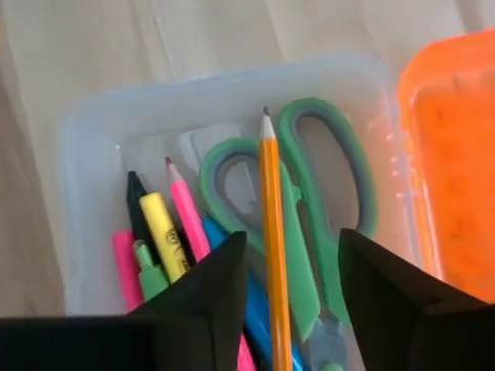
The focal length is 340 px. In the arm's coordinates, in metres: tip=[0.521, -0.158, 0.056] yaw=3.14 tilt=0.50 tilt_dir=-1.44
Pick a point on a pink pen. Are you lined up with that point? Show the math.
Pink pen: pixel (182, 195)
Going straight down, the gripper lands at: (291, 240)
Gap right in the picture ~ -0.046 m
Gap up in the picture ~ 0.019 m
Picture right, in the arm's axes = (cos(yaw), sin(yaw)) = (cos(3.14), sin(3.14)) = (-1.000, 0.002)
Picture up, in the arm's axes = (-sin(yaw), cos(yaw)) = (-0.002, -1.000)
Move = gap right * picture right + gap up * picture up = -0.046 * (-1.000, 0.002) + 0.019 * (-0.002, -1.000) = (0.046, -0.019) m
Goal = tip + move = (0.521, -0.158) + (0.046, -0.019) = (0.567, -0.177) m
Distance to move = sqrt(0.046**2 + (-0.019)**2) = 0.050 m
Lined up (within 0.02 m)? 0.050 >= 0.02, so no
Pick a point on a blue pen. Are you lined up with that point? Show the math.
Blue pen: pixel (257, 308)
Going straight down, the gripper lands at: (291, 240)
Gap right in the picture ~ -0.014 m
Gap up in the picture ~ -0.028 m
Picture right, in the arm's axes = (cos(yaw), sin(yaw)) = (cos(3.14), sin(3.14)) = (-1.000, 0.002)
Picture up, in the arm's axes = (-sin(yaw), cos(yaw)) = (-0.002, -1.000)
Move = gap right * picture right + gap up * picture up = -0.014 * (-1.000, 0.002) + (-0.028) * (-0.002, -1.000) = (0.014, 0.028) m
Goal = tip + move = (0.521, -0.158) + (0.014, 0.028) = (0.535, -0.130) m
Distance to move = sqrt(0.014**2 + 0.028**2) = 0.031 m
Lined up (within 0.02 m)? 0.031 >= 0.02, so no
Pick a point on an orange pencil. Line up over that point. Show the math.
Orange pencil: pixel (270, 178)
Going straight down, the gripper lands at: (291, 240)
Gap right in the picture ~ -0.008 m
Gap up in the picture ~ 0.024 m
Picture right, in the arm's axes = (cos(yaw), sin(yaw)) = (cos(3.14), sin(3.14)) = (-1.000, 0.002)
Picture up, in the arm's axes = (-sin(yaw), cos(yaw)) = (-0.002, -1.000)
Move = gap right * picture right + gap up * picture up = -0.008 * (-1.000, 0.002) + 0.024 * (-0.002, -1.000) = (0.008, -0.024) m
Goal = tip + move = (0.521, -0.158) + (0.008, -0.024) = (0.529, -0.182) m
Distance to move = sqrt(0.008**2 + (-0.024)**2) = 0.025 m
Already lined up (within 0.02 m)? 0.025 >= 0.02, so no
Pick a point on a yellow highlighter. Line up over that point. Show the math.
Yellow highlighter: pixel (152, 201)
Going straight down, the gripper lands at: (291, 240)
Gap right in the picture ~ -0.058 m
Gap up in the picture ~ 0.016 m
Picture right, in the arm's axes = (cos(yaw), sin(yaw)) = (cos(3.14), sin(3.14)) = (-1.000, 0.002)
Picture up, in the arm's axes = (-sin(yaw), cos(yaw)) = (-0.002, -1.000)
Move = gap right * picture right + gap up * picture up = -0.058 * (-1.000, 0.002) + 0.016 * (-0.002, -1.000) = (0.058, -0.016) m
Goal = tip + move = (0.521, -0.158) + (0.058, -0.016) = (0.579, -0.174) m
Distance to move = sqrt(0.058**2 + (-0.016)**2) = 0.060 m
Already lined up (within 0.02 m)? 0.060 >= 0.02, so no
